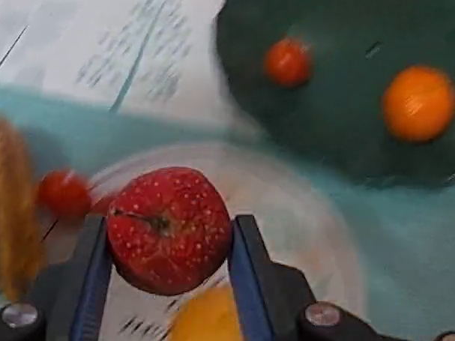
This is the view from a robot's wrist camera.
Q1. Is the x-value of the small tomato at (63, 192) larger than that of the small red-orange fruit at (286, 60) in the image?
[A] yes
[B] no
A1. B

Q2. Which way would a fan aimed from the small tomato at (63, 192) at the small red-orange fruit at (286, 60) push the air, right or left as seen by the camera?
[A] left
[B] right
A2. B

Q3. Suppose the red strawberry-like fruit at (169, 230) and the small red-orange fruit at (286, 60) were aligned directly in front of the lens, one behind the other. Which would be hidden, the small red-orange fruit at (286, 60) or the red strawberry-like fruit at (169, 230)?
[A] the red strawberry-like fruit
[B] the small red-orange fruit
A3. B

